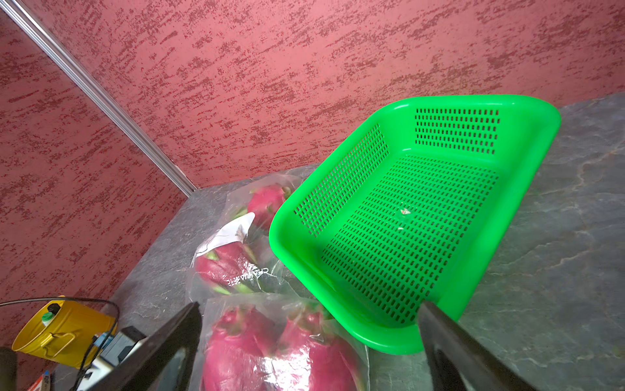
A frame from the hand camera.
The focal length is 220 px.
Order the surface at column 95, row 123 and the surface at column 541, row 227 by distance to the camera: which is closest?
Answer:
The surface at column 541, row 227 is closest.
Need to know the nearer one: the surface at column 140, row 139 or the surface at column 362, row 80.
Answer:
The surface at column 362, row 80.
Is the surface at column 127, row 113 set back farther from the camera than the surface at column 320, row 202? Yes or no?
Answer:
Yes
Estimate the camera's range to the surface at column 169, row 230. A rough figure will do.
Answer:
I'd estimate 0.71 m.
